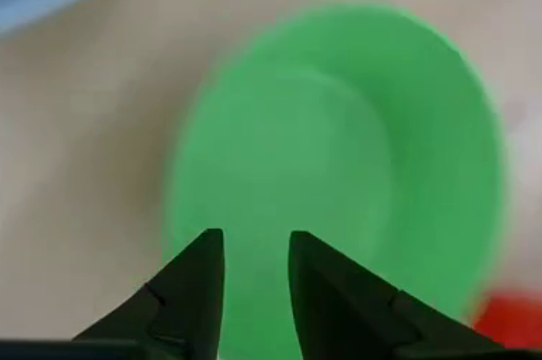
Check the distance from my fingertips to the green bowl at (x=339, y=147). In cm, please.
7.6 centimetres

